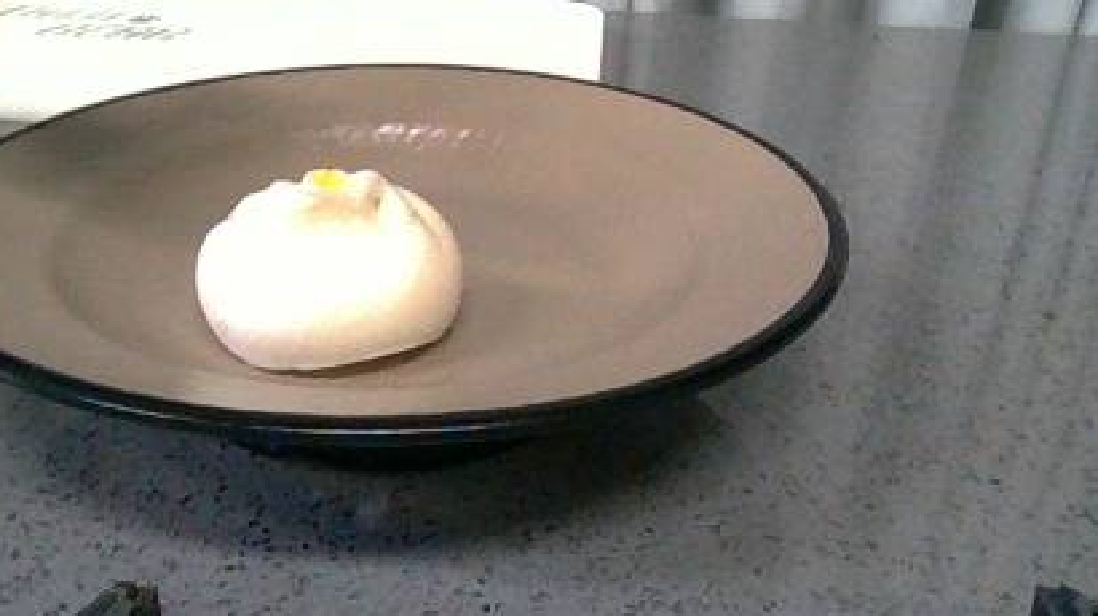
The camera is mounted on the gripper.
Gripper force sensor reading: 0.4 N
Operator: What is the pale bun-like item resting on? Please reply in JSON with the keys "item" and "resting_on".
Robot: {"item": "pale bun-like item", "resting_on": "plate"}
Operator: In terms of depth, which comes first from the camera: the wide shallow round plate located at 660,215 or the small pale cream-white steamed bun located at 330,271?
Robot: small pale cream-white steamed bun
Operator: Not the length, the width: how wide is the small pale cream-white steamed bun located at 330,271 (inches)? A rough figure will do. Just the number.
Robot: 2
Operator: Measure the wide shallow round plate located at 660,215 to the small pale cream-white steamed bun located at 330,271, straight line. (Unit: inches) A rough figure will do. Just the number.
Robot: 4
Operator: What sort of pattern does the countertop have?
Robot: The grey countertop is covered in small dark speckles.
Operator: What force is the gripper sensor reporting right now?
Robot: The gripper force sensor is reporting 0.4 N.
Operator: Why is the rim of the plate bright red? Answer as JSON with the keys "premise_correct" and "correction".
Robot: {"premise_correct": false, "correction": "The rim of the plate is black, not bright red."}
